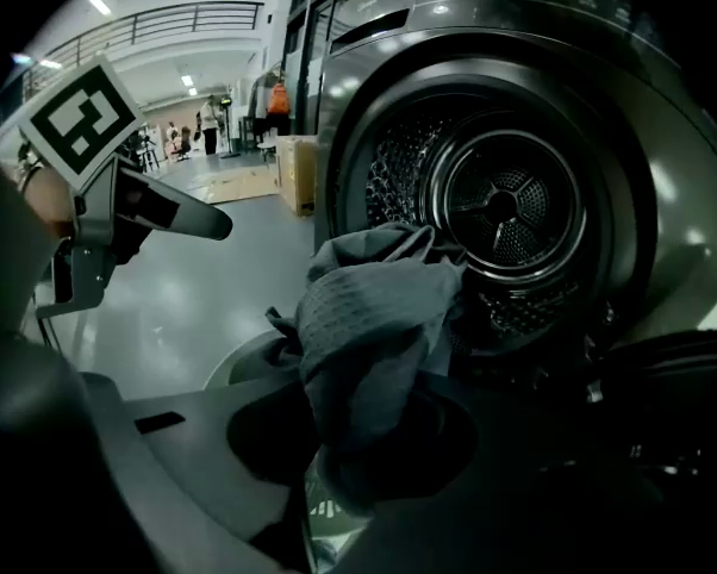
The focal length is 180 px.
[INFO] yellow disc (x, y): Not in view
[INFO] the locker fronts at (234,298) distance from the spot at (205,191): Not in frame
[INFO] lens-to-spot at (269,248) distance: 87.5 cm
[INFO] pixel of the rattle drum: Not in the image
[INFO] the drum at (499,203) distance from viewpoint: 44.7 cm
